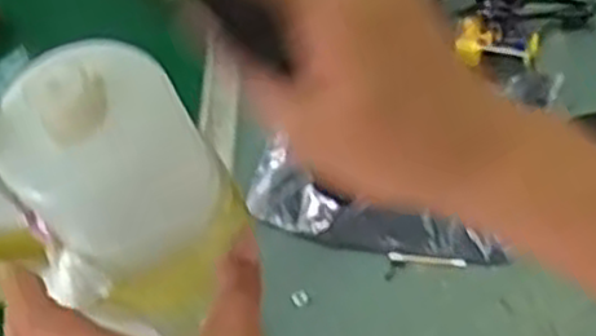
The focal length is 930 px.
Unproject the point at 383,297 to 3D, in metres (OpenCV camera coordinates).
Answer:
(0.080, 0.121, 0.867)

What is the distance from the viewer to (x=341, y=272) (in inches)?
35.14

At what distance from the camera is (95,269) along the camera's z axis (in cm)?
54.5

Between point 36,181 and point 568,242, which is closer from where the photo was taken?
point 568,242

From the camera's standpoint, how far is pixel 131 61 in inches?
20.16

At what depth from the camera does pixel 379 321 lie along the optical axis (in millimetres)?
857

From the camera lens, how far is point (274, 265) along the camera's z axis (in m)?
0.914

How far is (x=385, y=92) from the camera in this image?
1.094ft

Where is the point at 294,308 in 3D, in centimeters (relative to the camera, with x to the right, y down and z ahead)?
(-0.2, 13.1, 88.7)

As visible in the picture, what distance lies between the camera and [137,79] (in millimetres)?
515

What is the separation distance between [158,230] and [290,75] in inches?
9.23

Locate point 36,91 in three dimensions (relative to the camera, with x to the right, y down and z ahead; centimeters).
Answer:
(-12.5, -3.8, 47.0)

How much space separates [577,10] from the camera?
3.255 feet

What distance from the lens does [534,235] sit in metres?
0.353

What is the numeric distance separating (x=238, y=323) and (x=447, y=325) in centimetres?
44.7

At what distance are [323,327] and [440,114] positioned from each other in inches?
21.75

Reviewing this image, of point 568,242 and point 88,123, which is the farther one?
point 88,123

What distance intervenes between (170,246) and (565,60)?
0.569 metres

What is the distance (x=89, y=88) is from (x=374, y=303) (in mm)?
453

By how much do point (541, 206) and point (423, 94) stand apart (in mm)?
63
